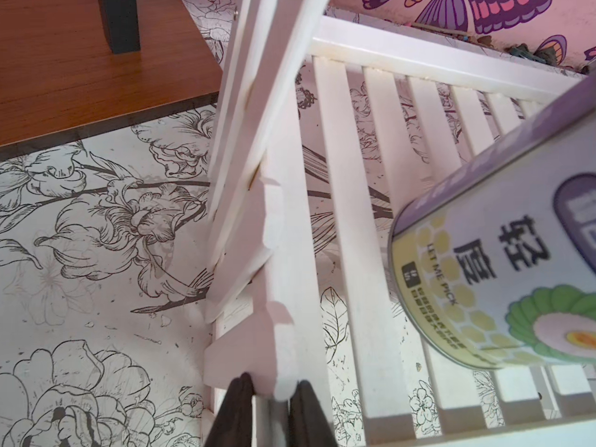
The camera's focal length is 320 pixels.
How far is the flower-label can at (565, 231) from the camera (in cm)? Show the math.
True size ≈ 7.5 cm
Edges: (563, 95), (567, 362)
Size in the image = √((567 − 563)² + (362 − 95)²) = 267 px
Distance from the camera = focal length × true size ÷ size in the image = 320 × 7.5 ÷ 267 = 9.0 cm
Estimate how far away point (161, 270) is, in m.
0.235
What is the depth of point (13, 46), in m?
0.257
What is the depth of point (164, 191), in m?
0.260
